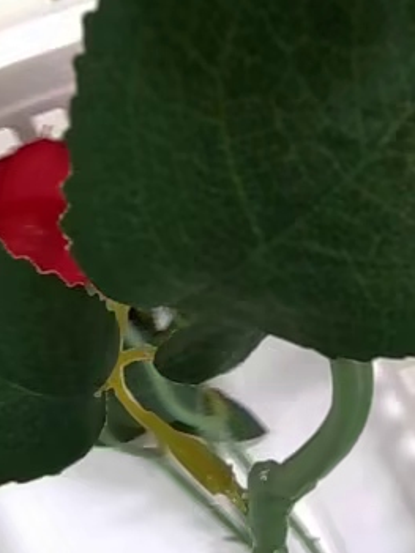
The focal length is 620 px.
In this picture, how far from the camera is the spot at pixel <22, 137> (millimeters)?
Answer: 298 millimeters.
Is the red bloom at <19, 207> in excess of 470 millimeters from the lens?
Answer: No.
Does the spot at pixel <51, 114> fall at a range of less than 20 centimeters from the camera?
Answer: No.
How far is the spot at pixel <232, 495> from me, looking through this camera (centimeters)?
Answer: 31.4 centimeters.
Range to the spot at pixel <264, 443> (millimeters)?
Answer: 332 millimeters.
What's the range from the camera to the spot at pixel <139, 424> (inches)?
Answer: 12.4 inches.
